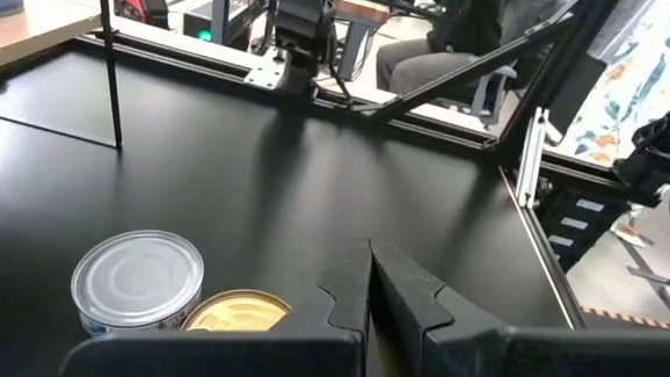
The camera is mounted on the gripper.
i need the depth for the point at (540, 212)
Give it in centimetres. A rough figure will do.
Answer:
68
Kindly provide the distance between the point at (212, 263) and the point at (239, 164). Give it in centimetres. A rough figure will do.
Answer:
16
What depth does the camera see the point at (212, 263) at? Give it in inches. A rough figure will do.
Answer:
13
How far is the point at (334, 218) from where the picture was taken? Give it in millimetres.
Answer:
421
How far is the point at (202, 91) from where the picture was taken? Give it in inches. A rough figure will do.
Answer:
23
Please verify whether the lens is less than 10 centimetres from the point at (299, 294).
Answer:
no
